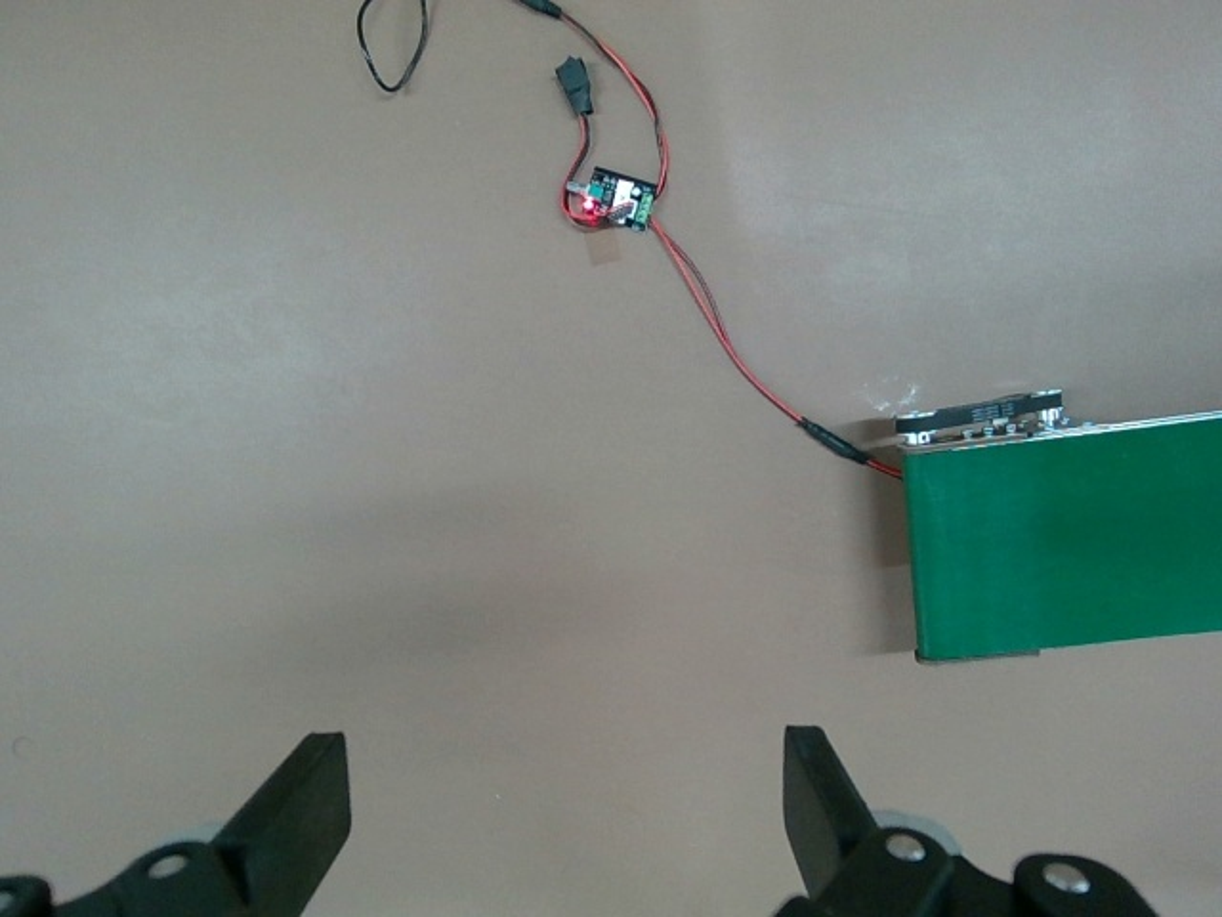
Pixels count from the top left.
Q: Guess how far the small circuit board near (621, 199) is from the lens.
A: 0.543 m
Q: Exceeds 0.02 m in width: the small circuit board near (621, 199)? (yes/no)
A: yes
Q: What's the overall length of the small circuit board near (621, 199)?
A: 0.055 m
